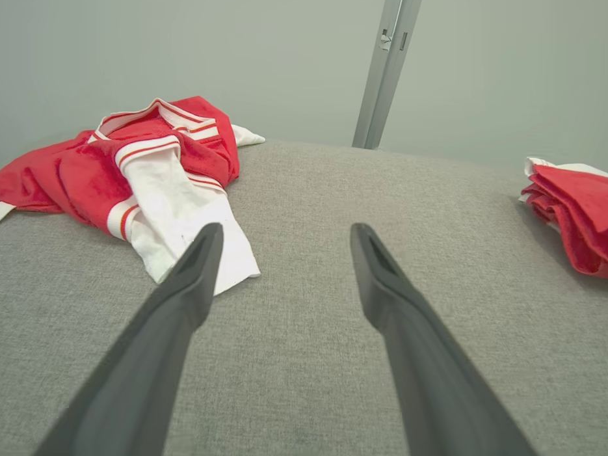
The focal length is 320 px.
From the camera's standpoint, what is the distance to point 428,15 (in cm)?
64.6

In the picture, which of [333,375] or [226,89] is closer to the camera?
[333,375]

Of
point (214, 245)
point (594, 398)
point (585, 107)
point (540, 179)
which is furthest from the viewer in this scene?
point (585, 107)

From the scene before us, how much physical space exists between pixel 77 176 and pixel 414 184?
34.6 cm

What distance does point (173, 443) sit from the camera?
154 mm

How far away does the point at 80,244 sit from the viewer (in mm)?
233

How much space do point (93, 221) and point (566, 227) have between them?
0.40 m

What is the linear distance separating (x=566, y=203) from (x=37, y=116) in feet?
3.36

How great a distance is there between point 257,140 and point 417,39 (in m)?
0.48

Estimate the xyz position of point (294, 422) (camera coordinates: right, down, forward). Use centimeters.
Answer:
(-0.5, 10.3, 17.0)

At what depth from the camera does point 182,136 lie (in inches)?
10.20

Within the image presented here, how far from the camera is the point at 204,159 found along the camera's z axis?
0.911 feet

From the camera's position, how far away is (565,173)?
0.34 metres

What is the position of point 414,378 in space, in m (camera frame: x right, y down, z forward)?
(0.022, 0.031, 0.067)

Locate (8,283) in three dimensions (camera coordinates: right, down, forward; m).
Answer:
(-0.206, 0.040, 0.200)

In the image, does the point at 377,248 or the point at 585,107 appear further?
the point at 585,107

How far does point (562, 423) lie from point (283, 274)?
0.19 meters

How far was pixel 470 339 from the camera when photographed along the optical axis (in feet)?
0.73

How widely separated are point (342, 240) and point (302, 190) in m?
0.08

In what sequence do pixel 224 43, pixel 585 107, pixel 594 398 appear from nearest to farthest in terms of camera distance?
pixel 594 398 < pixel 224 43 < pixel 585 107

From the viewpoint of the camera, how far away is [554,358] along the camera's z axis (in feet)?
0.72

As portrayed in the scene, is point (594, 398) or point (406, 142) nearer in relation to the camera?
point (594, 398)

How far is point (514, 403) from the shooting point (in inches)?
7.67
